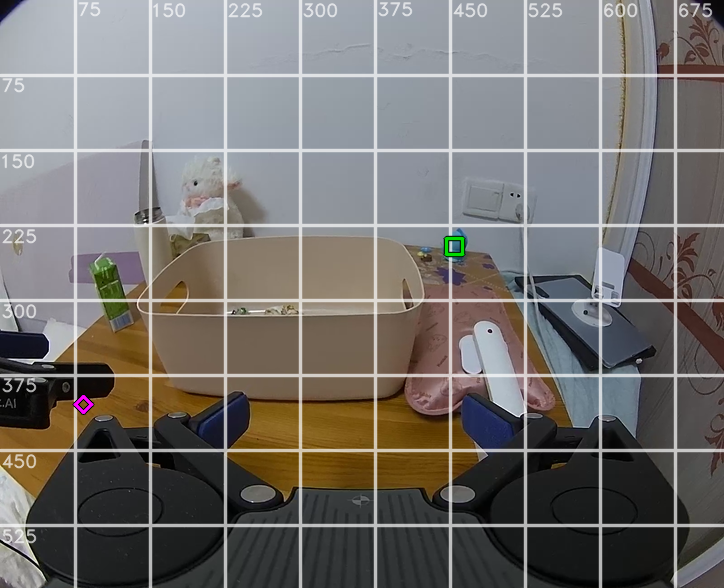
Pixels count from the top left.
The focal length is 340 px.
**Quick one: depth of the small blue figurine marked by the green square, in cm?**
67.4

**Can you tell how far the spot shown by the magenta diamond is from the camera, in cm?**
30.8

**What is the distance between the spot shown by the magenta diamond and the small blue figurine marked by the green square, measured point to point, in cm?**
70.6

